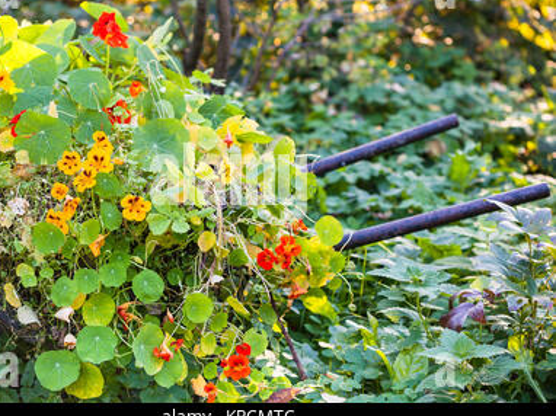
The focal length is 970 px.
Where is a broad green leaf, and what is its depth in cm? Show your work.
Position in the image: (42, 137)
Edges: (18, 124), (66, 149)
Apparent size = sqrt((66 - 18)^2 + (149 - 124)^2) = 54 px
True size ≈ 7.0 cm
Distance from the camera = focal length * true size / apparent size = 970 * 7.0 / 54 = 125.7 cm
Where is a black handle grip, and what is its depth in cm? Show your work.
Position in the image: (441, 217)
Edges: (335, 246), (547, 188)
Apparent size = sqrt((547 - 335)^2 + (246 - 188)^2) = 220 px
True size ≈ 33.1 cm
Distance from the camera = focal length * true size / apparent size = 970 * 33.1 / 220 = 145.9 cm
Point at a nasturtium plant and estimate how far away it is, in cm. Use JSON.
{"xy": [130, 202], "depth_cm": 123.6}
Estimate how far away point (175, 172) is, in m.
1.24
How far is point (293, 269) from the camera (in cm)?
133.9
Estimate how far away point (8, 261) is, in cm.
131.1
